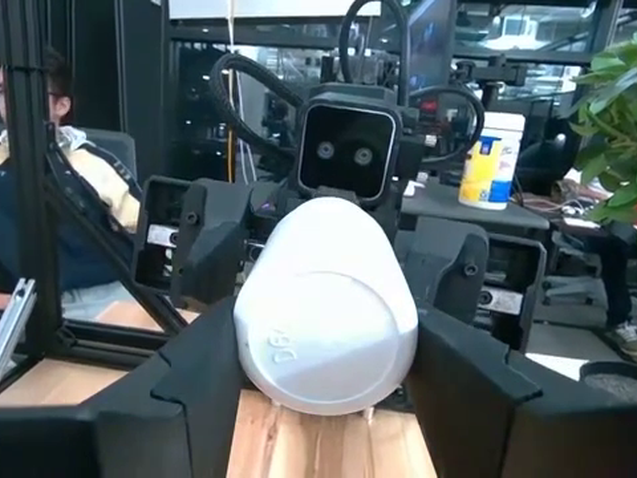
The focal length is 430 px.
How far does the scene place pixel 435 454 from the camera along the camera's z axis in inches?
3.36

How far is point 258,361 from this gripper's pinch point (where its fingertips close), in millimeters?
25

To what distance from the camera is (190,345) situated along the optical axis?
0.07m

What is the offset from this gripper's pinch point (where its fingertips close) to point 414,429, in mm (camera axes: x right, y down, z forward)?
(90, 165, 310)

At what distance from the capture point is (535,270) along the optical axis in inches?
7.63

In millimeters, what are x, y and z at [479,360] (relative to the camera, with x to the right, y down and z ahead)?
(26, 20, 73)

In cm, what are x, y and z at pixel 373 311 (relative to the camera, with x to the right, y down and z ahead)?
(1.1, 1.5, 9.2)

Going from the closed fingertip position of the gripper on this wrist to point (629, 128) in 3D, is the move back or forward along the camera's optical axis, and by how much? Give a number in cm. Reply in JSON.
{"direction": "forward", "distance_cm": 27.2}

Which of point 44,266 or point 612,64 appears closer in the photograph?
point 612,64

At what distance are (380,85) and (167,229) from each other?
125 millimetres

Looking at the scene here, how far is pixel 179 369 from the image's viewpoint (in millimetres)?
66

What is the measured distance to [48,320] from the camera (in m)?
0.45

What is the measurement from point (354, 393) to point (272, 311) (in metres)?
0.03

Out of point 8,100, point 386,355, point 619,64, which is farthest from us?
point 8,100

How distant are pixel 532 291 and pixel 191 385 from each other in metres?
0.17

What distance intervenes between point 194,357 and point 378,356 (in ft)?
0.13

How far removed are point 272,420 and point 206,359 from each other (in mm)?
367

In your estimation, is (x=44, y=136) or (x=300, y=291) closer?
(x=300, y=291)

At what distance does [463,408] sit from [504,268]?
0.450 feet

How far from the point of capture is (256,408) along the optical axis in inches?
16.35

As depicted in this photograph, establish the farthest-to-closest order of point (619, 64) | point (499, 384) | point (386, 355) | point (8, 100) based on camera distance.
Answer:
point (8, 100), point (619, 64), point (386, 355), point (499, 384)

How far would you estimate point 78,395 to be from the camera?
15.46 inches

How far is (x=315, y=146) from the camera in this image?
0.20 metres

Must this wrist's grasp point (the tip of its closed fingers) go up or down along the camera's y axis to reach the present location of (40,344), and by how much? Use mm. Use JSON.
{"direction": "down", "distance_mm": 97}

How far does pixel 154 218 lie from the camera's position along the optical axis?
210 millimetres

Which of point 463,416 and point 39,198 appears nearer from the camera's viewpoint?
point 463,416

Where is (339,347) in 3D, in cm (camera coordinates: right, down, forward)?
(0.4, 2.3, 9.2)
